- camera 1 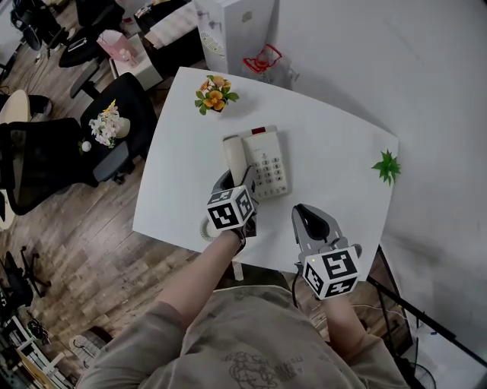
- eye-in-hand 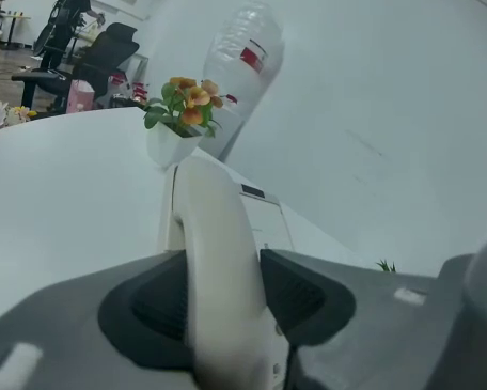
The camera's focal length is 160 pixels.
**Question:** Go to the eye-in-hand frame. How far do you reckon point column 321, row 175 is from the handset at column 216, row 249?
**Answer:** approx 0.631 metres

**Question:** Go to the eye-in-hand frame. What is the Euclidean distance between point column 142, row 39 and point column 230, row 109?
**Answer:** Roughly 3.630 metres.

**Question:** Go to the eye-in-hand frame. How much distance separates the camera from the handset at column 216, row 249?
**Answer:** About 0.087 metres.

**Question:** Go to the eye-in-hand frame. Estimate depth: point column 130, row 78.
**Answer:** It's about 1.955 metres away.

